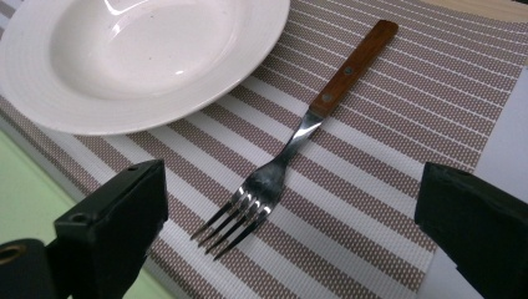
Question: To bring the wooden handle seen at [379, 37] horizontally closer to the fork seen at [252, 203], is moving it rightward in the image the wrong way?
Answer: Yes.

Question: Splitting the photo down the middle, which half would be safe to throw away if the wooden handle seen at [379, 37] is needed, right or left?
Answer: Left.

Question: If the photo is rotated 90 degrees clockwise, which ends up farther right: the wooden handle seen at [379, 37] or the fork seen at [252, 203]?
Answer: The wooden handle.

